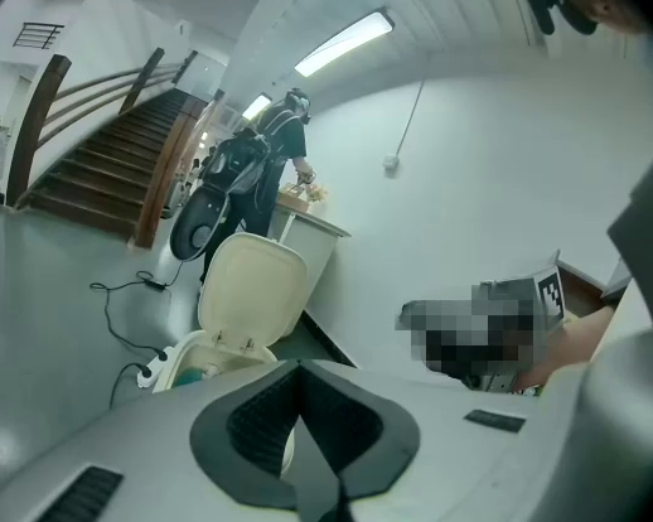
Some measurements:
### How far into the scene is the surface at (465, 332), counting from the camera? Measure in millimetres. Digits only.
149

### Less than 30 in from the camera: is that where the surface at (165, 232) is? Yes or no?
no

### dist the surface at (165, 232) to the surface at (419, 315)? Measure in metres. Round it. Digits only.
2.54

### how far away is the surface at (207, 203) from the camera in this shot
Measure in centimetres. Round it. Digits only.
95

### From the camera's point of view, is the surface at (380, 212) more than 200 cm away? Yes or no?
no

